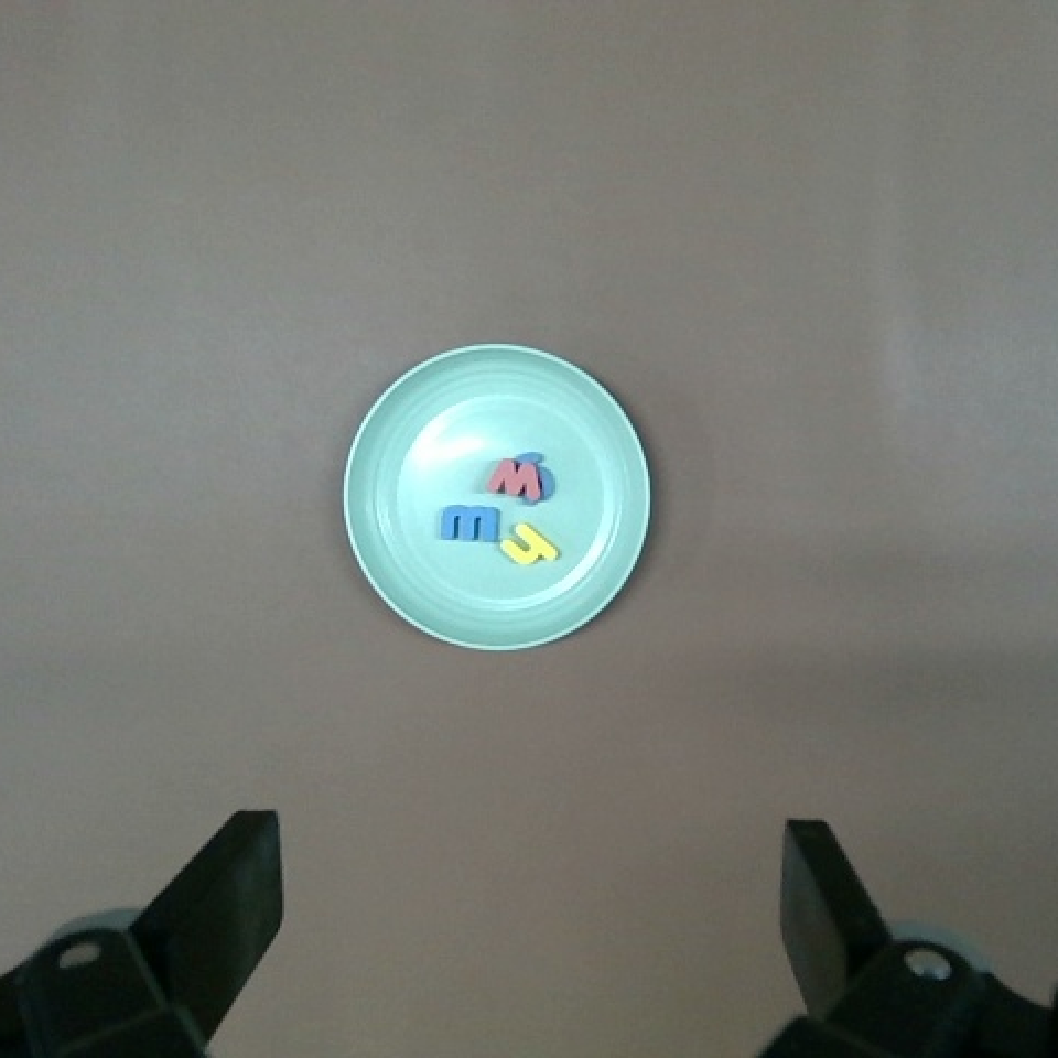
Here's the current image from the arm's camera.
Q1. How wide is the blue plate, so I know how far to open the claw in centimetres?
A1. About 20.0 cm, judging by the image.

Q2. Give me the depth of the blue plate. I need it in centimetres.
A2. The blue plate sits about 57.3 cm away.

